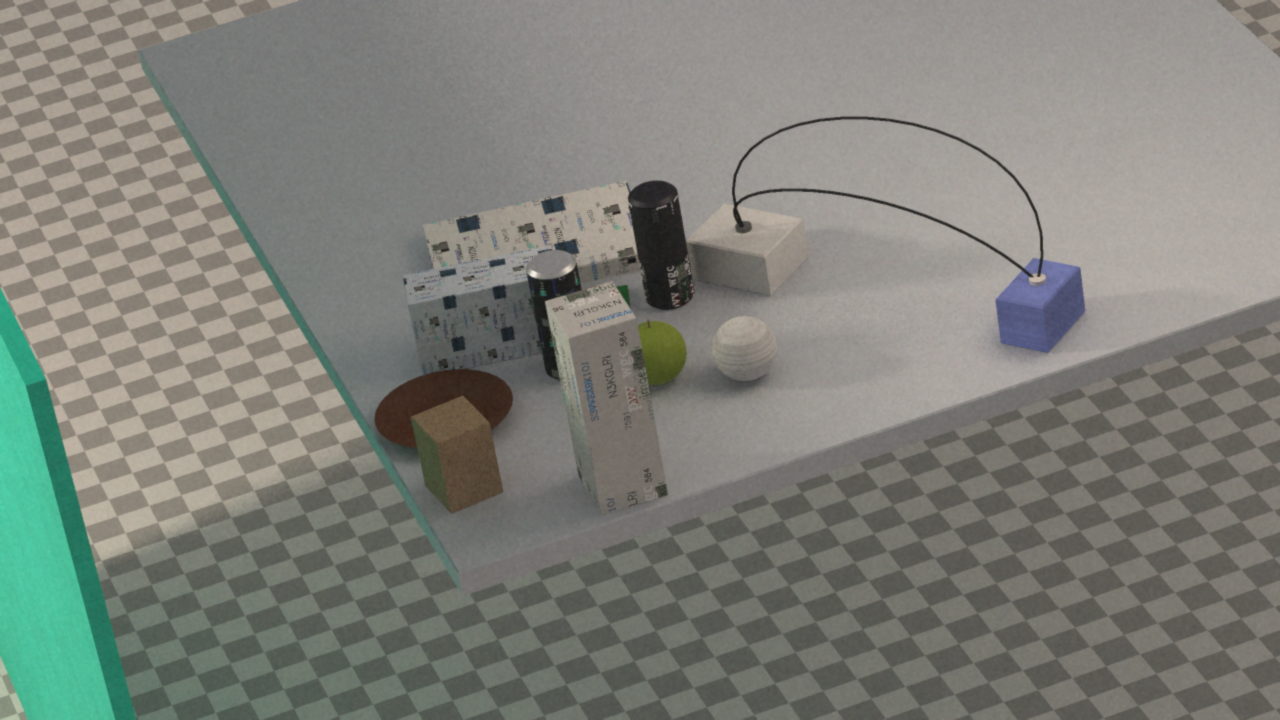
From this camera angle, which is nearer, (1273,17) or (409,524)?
(409,524)

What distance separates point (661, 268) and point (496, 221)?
10.79 inches

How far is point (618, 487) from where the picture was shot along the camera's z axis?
452.9 cm

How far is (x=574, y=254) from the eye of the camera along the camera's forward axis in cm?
492.6

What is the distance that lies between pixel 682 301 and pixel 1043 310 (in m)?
0.418

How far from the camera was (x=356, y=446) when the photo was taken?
603.8 centimetres

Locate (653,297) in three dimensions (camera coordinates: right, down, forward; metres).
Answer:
(0.014, -0.066, 4.837)

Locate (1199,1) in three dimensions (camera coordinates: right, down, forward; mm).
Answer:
(642, -411, 5228)

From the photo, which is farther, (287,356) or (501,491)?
(287,356)

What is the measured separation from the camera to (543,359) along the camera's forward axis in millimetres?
4760

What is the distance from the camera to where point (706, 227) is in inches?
191.92

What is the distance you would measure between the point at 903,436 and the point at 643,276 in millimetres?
385

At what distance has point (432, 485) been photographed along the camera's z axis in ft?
15.110

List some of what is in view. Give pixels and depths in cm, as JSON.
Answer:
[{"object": "ball", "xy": [744, 348], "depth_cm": 466.2}, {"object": "box", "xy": [473, 312], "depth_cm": 477.0}]

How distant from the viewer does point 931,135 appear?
506.6 cm

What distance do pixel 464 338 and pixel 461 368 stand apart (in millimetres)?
37

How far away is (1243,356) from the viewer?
5.900 m
